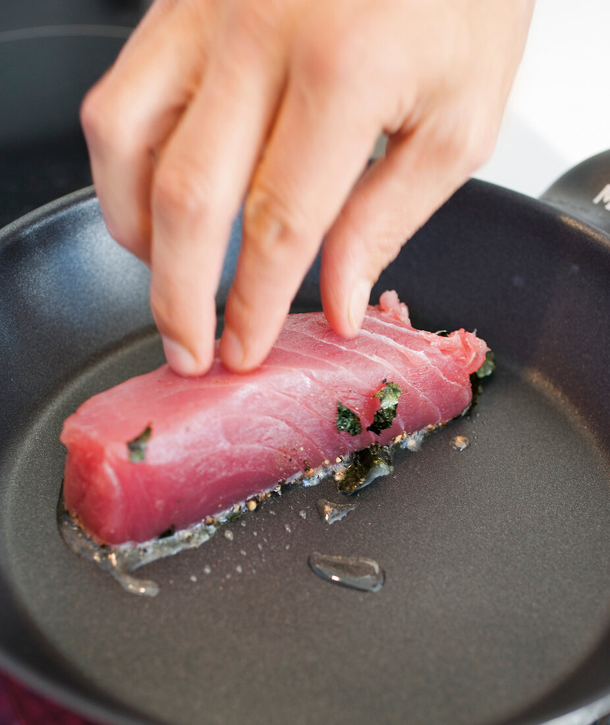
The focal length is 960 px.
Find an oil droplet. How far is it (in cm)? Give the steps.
Pixel: (348, 571)
Edge pixels: (309, 561), (385, 580)
Apparent size = √((385 − 309)² + (580 − 561)²) = 78 px
Real size ≈ 2.2 cm
Distance = focal length × real size / apparent size = 960 × 2.2 / 78 = 27.1 cm
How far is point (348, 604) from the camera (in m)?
0.261
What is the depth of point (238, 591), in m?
0.261
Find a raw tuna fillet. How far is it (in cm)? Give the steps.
Pixel: (253, 420)
Edge pixels: (64, 490), (481, 341)
Apparent size = √((481 − 64)² + (490 − 341)²) = 443 px
Real size ≈ 12.6 cm
Distance = focal length × real size / apparent size = 960 × 12.6 / 443 = 27.3 cm
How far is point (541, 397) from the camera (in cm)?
32.2
